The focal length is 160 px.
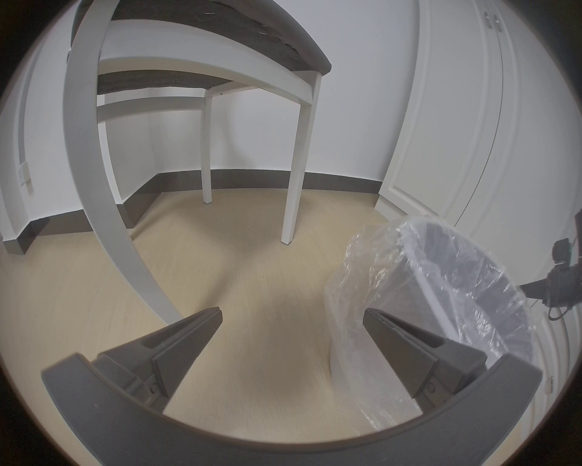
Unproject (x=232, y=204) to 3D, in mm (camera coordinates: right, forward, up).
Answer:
(-230, 590, 114)

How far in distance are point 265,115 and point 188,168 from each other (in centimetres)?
40.8

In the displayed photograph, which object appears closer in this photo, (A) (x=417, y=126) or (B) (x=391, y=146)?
(A) (x=417, y=126)

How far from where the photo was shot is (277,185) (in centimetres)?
76.9

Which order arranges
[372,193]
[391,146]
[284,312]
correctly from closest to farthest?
[284,312] < [391,146] < [372,193]

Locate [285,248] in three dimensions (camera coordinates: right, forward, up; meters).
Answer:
(-0.014, 0.439, -0.042)

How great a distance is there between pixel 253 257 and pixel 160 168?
0.617 meters

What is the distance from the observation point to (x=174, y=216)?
47.6 centimetres

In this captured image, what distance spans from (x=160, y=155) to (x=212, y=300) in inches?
26.20

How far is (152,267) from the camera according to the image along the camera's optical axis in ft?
1.001

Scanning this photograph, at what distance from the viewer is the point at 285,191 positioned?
2.523ft

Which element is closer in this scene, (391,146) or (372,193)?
(391,146)

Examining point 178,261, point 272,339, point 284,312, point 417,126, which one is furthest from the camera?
point 417,126

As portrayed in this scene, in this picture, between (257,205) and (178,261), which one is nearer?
(178,261)

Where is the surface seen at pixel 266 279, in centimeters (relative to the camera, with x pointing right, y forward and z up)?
(-5.6, 34.7, -10.5)

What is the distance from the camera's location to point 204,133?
1.370 ft

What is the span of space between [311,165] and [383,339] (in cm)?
80.8

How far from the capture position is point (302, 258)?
418 mm

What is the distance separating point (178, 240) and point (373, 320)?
487mm

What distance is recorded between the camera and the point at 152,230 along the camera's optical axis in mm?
402

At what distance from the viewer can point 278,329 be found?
26.2cm

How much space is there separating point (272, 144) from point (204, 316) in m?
0.724

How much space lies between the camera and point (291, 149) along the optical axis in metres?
0.685
